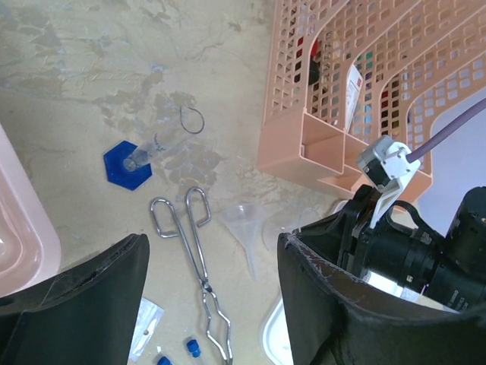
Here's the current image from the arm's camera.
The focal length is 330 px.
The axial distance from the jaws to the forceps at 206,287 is 3.8 inches.
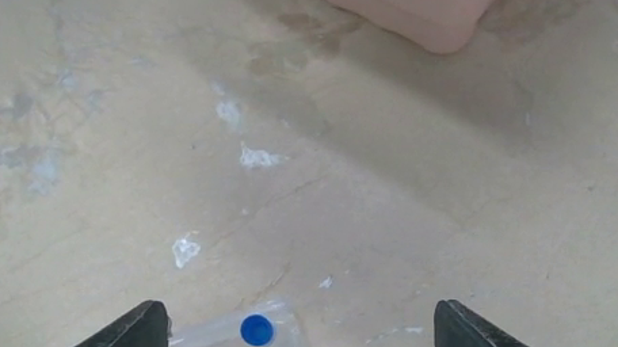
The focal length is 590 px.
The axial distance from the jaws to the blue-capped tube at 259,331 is 1.7 inches.
